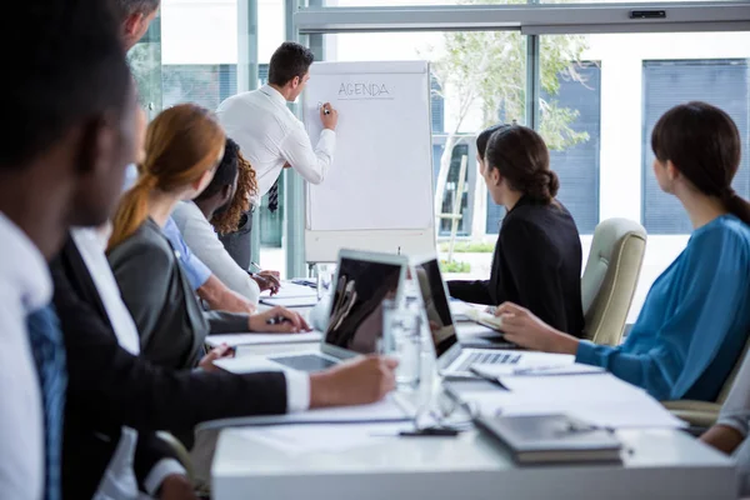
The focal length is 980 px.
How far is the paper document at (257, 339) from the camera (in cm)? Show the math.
Edges: (206, 340), (322, 336)
True size: about 32.3 cm
Size in pixels = sqrt((322 - 206)^2 + (340 - 336)^2) = 116 px
Distance = focal length * true size / size in pixels = 980 * 32.3 / 116 = 272.9 cm
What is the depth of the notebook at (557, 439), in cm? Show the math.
Edges: (474, 419), (621, 459)
True size: about 23.3 cm
Size in pixels = sqrt((621 - 474)^2 + (459 - 419)^2) = 152 px
Distance = focal length * true size / size in pixels = 980 * 23.3 / 152 = 150.2 cm
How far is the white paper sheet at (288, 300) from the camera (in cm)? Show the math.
Edges: (259, 302), (317, 300)
True size: about 22.0 cm
Size in pixels = sqrt((317 - 259)^2 + (302 - 300)^2) = 58 px
Distance = focal length * true size / size in pixels = 980 * 22.0 / 58 = 371.7 cm
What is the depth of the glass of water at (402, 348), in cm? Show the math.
Edges: (406, 300), (404, 385)
True size: about 17.5 cm
Size in pixels = sqrt((406 - 404)^2 + (385 - 300)^2) = 85 px
Distance = focal length * true size / size in pixels = 980 * 17.5 / 85 = 201.8 cm
